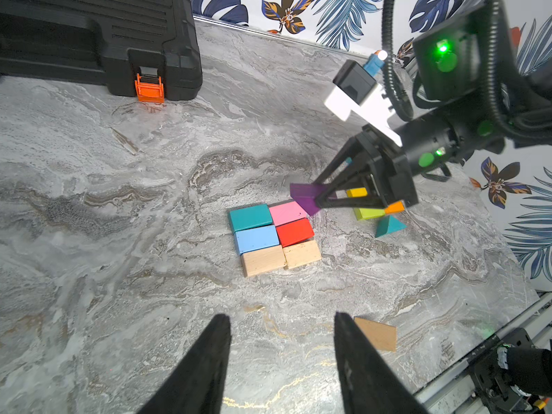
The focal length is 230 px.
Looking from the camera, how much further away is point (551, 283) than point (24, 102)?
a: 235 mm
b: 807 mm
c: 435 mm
a

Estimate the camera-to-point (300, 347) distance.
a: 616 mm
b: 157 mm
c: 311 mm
c

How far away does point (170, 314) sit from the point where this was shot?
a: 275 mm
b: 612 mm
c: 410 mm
a

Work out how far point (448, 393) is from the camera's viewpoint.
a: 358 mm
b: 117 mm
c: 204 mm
a

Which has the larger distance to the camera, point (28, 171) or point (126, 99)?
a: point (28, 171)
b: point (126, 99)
b

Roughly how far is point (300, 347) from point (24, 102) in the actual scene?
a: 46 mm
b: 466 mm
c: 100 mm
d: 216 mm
b

